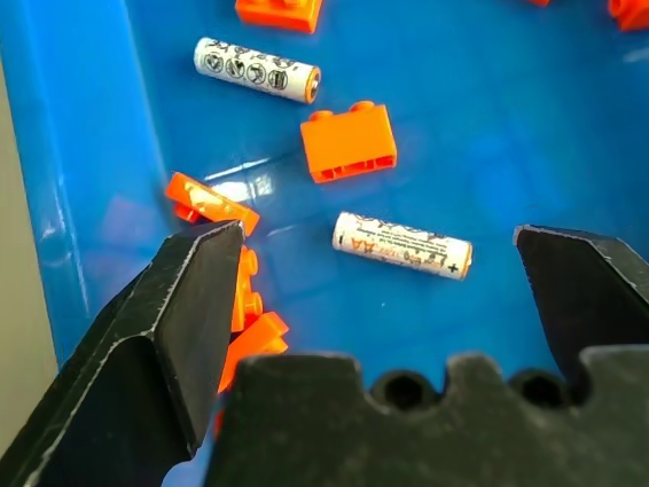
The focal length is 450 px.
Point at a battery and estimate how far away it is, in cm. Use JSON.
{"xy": [374, 238], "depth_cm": 15.5}
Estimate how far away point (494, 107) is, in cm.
17.0
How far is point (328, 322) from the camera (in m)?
0.16
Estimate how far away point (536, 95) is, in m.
0.17
